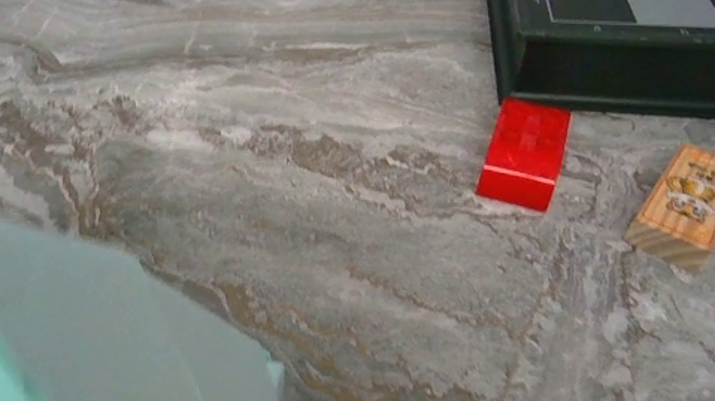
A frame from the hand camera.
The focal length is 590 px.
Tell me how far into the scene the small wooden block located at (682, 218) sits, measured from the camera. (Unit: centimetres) 23.6
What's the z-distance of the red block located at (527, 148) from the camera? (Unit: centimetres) 26.1
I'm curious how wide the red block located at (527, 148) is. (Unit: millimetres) 31
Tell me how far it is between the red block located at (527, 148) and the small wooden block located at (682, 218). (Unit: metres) 0.067
